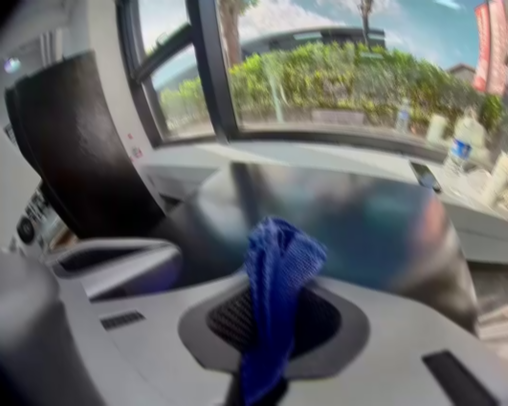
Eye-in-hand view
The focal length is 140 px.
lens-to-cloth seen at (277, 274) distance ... 7.6cm
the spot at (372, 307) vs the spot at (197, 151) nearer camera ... the spot at (372, 307)
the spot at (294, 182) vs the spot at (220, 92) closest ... the spot at (294, 182)
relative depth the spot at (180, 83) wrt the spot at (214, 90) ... 17.4cm
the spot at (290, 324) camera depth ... 7.3cm
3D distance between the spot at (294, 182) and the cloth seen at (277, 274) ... 17.8cm
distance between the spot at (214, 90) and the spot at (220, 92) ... 4.0cm
